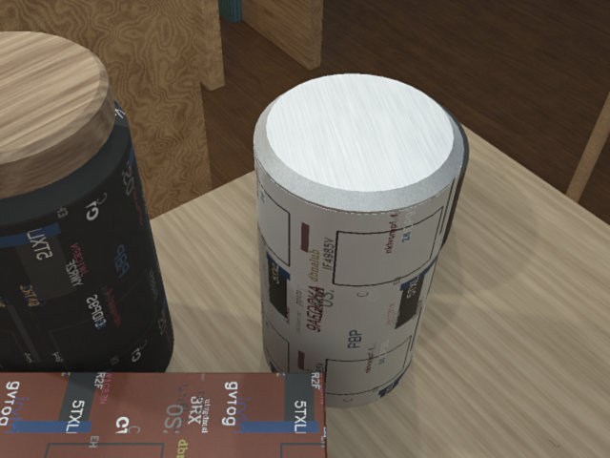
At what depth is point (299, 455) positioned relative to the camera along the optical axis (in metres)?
0.206

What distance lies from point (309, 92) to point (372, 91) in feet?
0.068

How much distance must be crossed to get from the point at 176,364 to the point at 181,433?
3.03 inches

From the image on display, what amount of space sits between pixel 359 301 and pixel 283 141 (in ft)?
0.191

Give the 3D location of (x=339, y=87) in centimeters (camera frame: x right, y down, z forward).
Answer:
(1.2, -4.7, 21.8)

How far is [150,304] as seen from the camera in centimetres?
24.3

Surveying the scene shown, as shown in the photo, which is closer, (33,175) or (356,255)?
(33,175)

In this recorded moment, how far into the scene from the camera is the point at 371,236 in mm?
192

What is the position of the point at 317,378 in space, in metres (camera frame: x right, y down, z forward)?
(0.004, 0.051, 0.224)

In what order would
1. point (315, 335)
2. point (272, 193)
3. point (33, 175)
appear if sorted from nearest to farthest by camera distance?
point (33, 175)
point (272, 193)
point (315, 335)

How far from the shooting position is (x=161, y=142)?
744mm

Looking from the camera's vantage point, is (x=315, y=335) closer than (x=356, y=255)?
No

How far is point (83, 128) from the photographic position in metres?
0.178

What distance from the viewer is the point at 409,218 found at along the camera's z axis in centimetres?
19.1

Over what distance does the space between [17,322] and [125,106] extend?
0.510 meters

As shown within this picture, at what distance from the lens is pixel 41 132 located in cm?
17.2

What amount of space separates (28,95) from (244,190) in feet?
0.601

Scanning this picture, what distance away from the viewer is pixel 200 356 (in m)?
0.288

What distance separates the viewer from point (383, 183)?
18.7 cm

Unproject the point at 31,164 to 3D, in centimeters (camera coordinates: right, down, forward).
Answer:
(-7.1, -1.7, 17.1)

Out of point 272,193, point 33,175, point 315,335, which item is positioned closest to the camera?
point 33,175

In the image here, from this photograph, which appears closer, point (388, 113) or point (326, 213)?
point (326, 213)

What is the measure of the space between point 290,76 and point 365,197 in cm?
174.2
